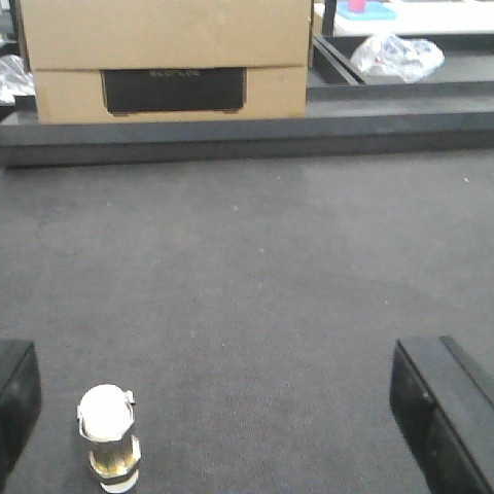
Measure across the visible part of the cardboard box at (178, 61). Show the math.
Real span ≈ 45.1 cm
Opposite edges: (27, 61), (307, 61)
Span in the image = 307 - 27 = 280 px
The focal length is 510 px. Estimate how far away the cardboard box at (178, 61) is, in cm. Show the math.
Distance from the camera = focal length × real span / span in the image = 510 × 45.1 / 280 = 82.1 cm
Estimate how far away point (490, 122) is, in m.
0.93
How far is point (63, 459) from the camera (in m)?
0.43
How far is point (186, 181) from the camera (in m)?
0.84
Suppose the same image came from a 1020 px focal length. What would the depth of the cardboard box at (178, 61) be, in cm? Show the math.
Distance from the camera = focal length × real span / span in the image = 1020 × 45.1 / 280 = 164.3 cm
